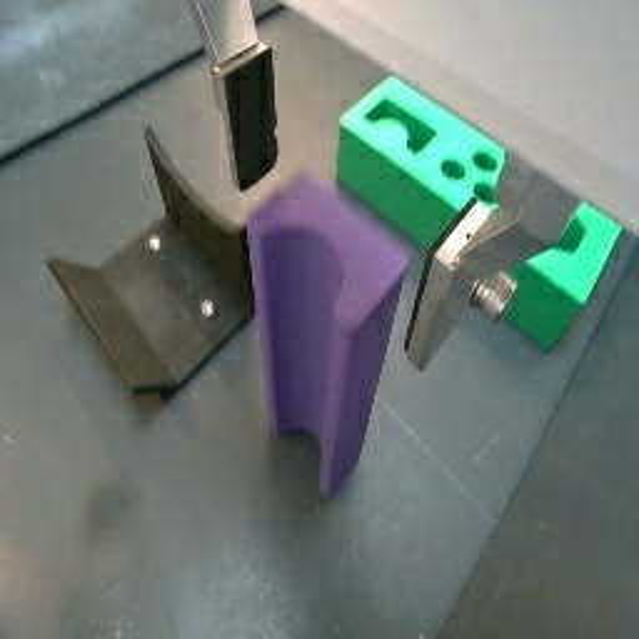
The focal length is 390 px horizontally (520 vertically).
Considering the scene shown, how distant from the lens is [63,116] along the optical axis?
0.42 m

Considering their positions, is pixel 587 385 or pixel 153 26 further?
pixel 153 26

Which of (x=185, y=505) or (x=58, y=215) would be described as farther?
(x=58, y=215)

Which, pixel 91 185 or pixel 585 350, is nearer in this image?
pixel 585 350

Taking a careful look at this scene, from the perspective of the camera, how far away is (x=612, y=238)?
299mm

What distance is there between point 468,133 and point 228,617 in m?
0.35

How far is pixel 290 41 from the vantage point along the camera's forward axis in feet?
1.71

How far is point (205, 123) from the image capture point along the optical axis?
43.4 cm

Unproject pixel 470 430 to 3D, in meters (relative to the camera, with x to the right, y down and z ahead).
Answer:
(0.114, 0.060, 0.281)

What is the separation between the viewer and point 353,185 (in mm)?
386

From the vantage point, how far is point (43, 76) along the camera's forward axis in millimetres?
408

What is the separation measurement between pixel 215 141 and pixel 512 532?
0.38 meters

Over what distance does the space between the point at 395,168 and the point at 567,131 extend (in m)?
0.28

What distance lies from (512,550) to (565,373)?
0.13m

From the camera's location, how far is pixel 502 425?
28.3 centimetres

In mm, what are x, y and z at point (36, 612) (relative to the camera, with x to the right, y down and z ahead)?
(-160, 128, 224)

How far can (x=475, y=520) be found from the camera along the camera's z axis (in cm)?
25.3

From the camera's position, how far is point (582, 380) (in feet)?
0.94

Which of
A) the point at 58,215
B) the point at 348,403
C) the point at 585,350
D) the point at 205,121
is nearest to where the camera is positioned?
the point at 348,403

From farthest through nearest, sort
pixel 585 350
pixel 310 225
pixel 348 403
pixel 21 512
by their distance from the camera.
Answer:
1. pixel 585 350
2. pixel 21 512
3. pixel 348 403
4. pixel 310 225

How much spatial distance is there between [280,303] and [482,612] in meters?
0.17

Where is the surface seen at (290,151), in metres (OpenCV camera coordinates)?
(-0.023, -0.135, 0.416)

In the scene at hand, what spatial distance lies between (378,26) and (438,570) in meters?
0.24
